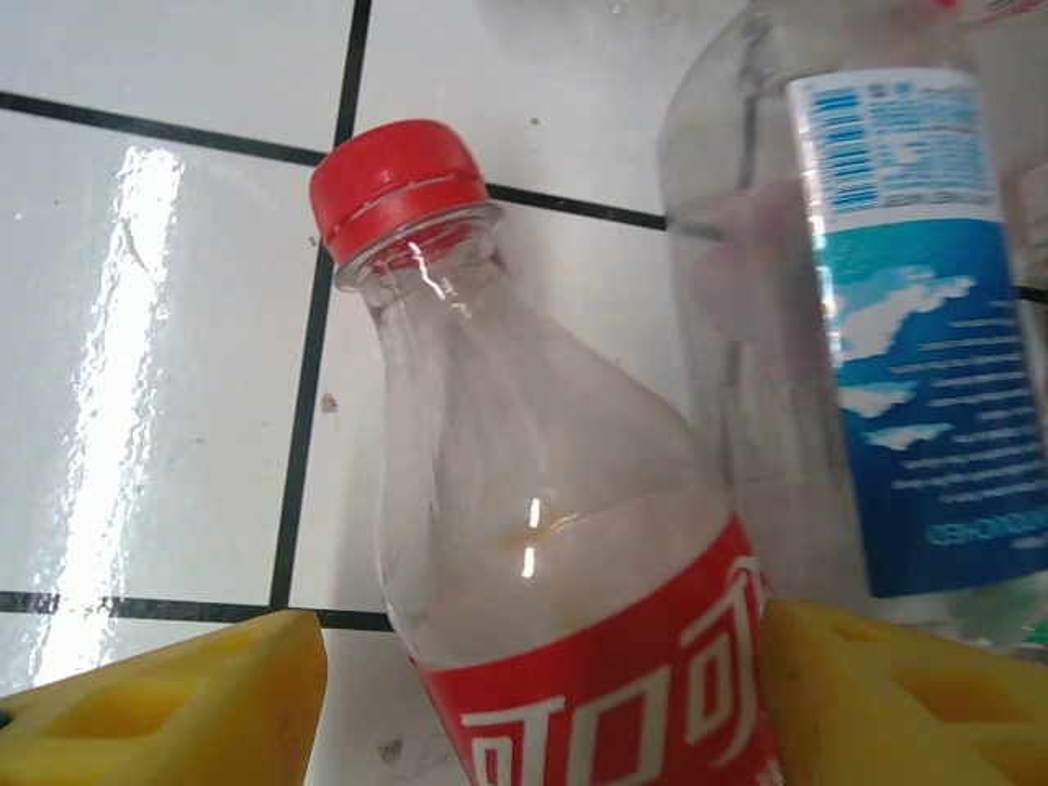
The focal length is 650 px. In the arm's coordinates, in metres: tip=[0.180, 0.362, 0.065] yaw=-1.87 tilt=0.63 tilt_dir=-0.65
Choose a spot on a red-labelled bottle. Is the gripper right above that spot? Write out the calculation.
Red-labelled bottle: at (573, 582)
Going straight down, the gripper lands at: (537, 638)
Offset right in the image: about 0.003 m
Offset up in the image: about 0.009 m
Image right, in the arm's axes = (cos(yaw), sin(yaw)) = (cos(-1.87), sin(-1.87)) = (-0.295, -0.956)
Image up, in the arm's axes = (-sin(yaw), cos(yaw)) = (0.956, -0.295)
Move = offset right * image right + offset up * image up = 0.003 * (-0.295, -0.956) + 0.009 * (0.956, -0.295) = (0.008, -0.006) m
Goal = tip + move = (0.180, 0.362) + (0.008, -0.006) = (0.188, 0.356) m
Distance to move = sqrt(0.008^2 + (-0.006)^2) = 0.010 m
Lined up (within 0.02 m)? 0.010 < 0.02, so yes
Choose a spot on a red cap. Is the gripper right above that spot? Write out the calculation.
Red cap: at (410, 171)
Going straight down, the gripper lands at: (537, 638)
Offset right in the image: about -0.019 m
Offset up in the image: about 0.071 m
Image right, in the arm's axes = (cos(yaw), sin(yaw)) = (cos(-1.87), sin(-1.87)) = (-0.295, -0.956)
Image up, in the arm's axes = (-sin(yaw), cos(yaw)) = (0.956, -0.295)
Move = offset right * image right + offset up * image up = -0.019 * (-0.295, -0.956) + 0.071 * (0.956, -0.295) = (0.073, -0.003) m
Goal = tip + move = (0.180, 0.362) + (0.073, -0.003) = (0.253, 0.359) m
Distance to move = sqrt(0.073^2 + (-0.003)^2) = 0.073 m
Lined up (within 0.02 m)? 0.073 >= 0.02, so no
